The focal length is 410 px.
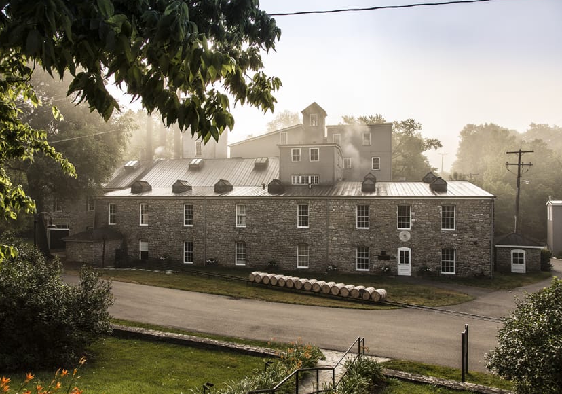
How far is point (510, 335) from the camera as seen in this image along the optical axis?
9.36 metres

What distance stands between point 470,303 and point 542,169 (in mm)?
43126

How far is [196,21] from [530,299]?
1070cm

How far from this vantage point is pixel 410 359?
13.4 metres

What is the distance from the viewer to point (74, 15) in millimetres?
2895

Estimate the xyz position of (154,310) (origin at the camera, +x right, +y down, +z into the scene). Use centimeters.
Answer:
(-597, 536, 1920)

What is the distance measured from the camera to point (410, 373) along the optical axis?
1163 cm

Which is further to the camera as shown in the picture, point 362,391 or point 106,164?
point 106,164

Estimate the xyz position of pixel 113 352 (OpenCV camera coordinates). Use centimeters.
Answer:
(-554, 511, 1342)

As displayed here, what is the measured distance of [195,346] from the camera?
1404 centimetres

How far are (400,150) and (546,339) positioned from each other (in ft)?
180

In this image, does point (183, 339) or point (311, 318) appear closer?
point (183, 339)

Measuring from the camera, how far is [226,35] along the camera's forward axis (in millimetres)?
9358

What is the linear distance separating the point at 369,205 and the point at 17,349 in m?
22.8

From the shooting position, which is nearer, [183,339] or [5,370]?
[5,370]

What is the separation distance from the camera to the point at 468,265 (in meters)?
27.5

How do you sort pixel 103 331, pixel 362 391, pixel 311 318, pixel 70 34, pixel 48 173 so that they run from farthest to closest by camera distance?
pixel 48 173
pixel 311 318
pixel 103 331
pixel 362 391
pixel 70 34

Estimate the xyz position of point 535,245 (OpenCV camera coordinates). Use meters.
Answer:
(19.75, 3.77, 31.61)

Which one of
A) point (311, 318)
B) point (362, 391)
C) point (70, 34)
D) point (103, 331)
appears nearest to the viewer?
point (70, 34)

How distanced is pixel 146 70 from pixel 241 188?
3104cm

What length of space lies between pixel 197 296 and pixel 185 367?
10860 mm

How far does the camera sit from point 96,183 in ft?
113

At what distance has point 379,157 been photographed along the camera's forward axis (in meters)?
46.1
